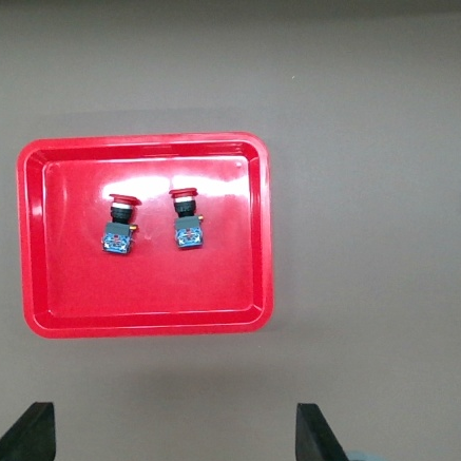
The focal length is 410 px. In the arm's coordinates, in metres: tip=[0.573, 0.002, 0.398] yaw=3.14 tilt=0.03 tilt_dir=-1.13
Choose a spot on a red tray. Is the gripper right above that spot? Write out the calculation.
Red tray: pixel (36, 243)
Going straight down, the gripper lands at: (199, 283)
Offset right in the picture ≈ -0.218 m
Offset up in the picture ≈ 0.062 m
Picture right, in the arm's axes = (cos(yaw), sin(yaw)) = (cos(3.14), sin(3.14)) = (-1.000, 0.002)
Picture up, in the arm's axes = (-sin(yaw), cos(yaw)) = (-0.002, -1.000)
Move = offset right × picture right + offset up × picture up = -0.218 × (-1.000, 0.002) + 0.062 × (-0.002, -1.000) = (0.218, -0.062) m
Goal = tip + move = (0.573, 0.002) + (0.218, -0.062) = (0.791, -0.060) m
Distance to move = √(0.218² + (-0.062)²) = 0.227 m
Lined up (within 0.02 m)? 0.227 ≥ 0.02, so no
